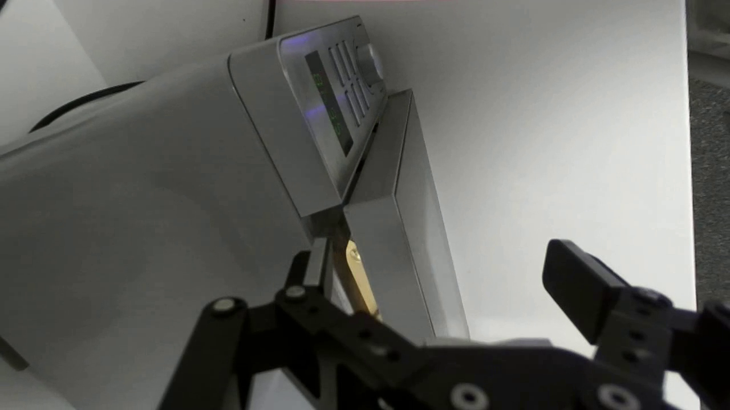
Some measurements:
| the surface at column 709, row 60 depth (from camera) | 640 millimetres. |
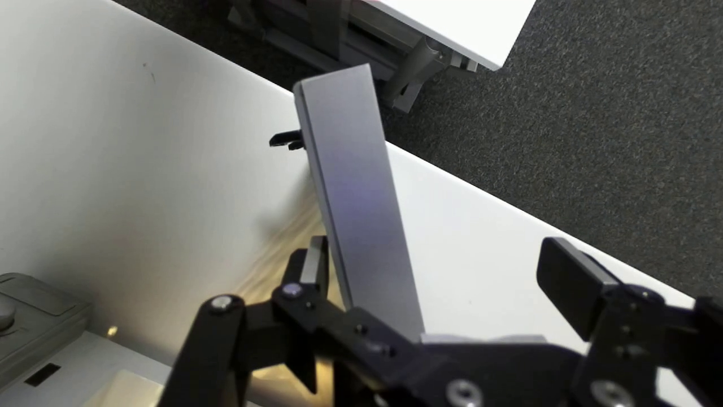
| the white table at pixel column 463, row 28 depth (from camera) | 527 millimetres. |
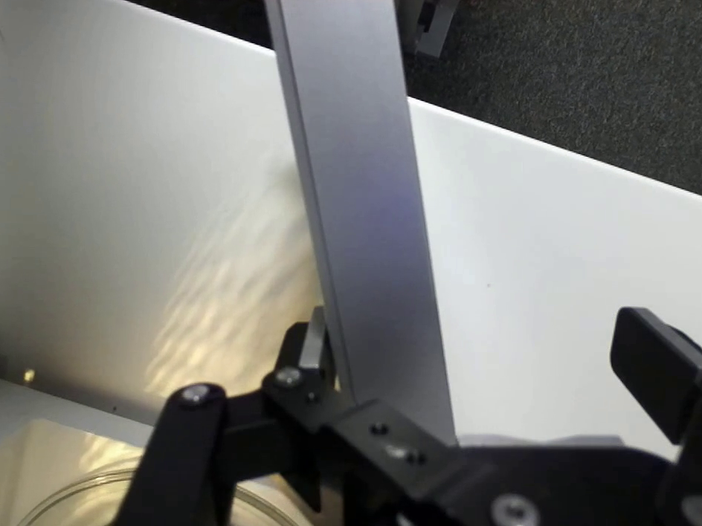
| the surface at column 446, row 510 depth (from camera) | 71 millimetres. |
